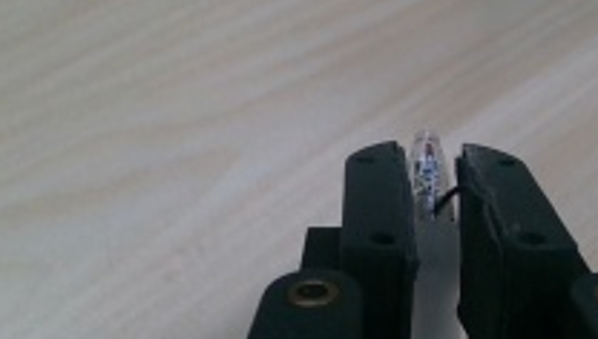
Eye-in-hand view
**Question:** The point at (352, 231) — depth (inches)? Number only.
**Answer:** 3.2

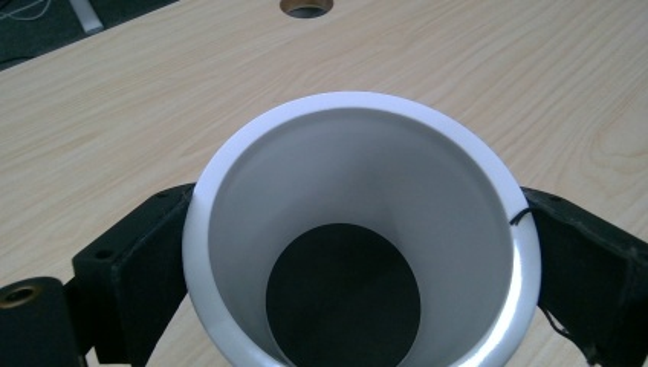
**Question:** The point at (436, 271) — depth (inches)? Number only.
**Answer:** 4.4

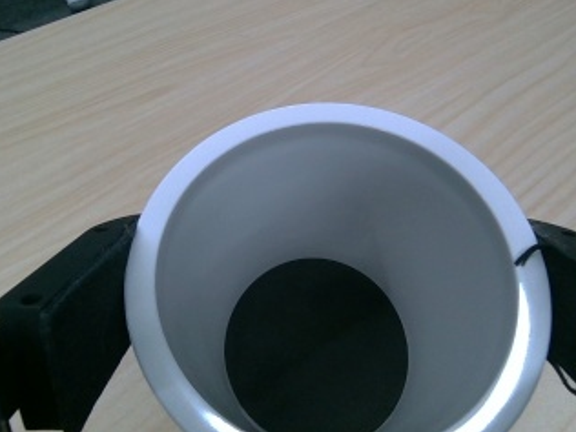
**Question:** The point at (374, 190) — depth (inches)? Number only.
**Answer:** 4.2

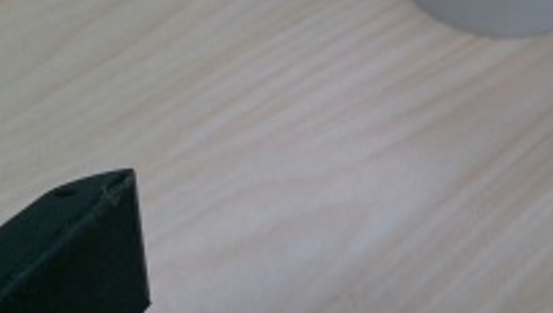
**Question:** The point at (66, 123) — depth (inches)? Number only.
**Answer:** 8.5

